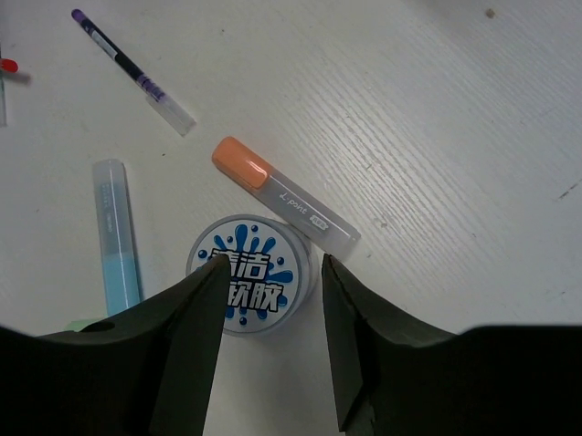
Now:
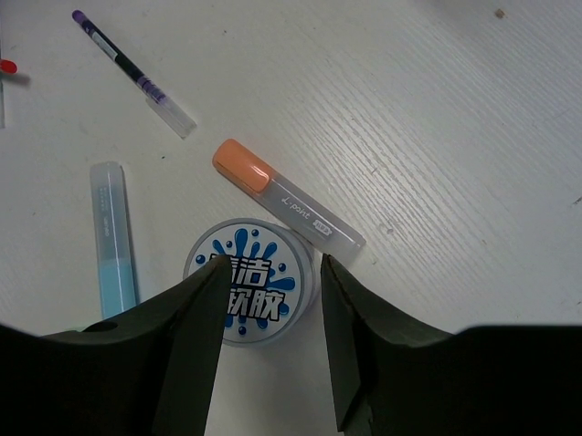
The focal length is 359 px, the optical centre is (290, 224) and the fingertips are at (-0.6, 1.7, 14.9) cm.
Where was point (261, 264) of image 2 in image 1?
[260, 258]
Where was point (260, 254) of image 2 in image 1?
[260, 249]
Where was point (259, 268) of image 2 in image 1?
[258, 262]
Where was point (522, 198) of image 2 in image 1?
[510, 193]
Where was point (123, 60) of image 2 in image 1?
[123, 59]
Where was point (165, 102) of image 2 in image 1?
[165, 100]
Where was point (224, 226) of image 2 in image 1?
[224, 222]
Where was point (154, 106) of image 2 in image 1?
[154, 104]
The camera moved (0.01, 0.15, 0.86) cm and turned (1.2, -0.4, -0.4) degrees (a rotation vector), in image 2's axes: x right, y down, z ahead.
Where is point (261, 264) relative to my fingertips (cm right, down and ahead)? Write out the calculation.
In image 1: (260, 258)
Lens distortion: small
Corrected for the turn = (260, 258) rotated by (-1.2, 0.4, 0.4) degrees = (262, 265)
Disparity in x = 262 − 261 = 1 px, too small to triangulate
Depth by eye ≈ 17.5 cm
Right of the camera = (x − centre x) × depth / focal length = (261 − 290) × 17.5 / 359 = -1.4 cm
Down from the camera = (y − centre y) × depth / focal length = (264 − 224) × 17.5 / 359 = 1.9 cm
From the fingertips = (right, down, depth) − fingertips = (-1.4, 1.9, 17.5) − (-0.6, 1.7, 14.9) = (-0.8, 0.2, 2.6) cm
Between the fingers? no
